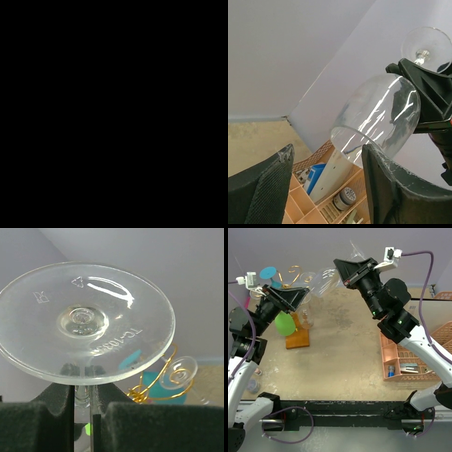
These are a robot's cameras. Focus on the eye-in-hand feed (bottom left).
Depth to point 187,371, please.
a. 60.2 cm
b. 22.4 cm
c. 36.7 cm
c
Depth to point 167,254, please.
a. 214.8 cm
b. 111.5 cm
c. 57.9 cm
c
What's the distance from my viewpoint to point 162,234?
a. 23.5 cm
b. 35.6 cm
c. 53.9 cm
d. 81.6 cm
c
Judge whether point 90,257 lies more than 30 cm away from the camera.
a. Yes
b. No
a
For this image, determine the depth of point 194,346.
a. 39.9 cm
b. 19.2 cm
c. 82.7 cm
c
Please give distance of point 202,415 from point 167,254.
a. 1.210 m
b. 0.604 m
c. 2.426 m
b
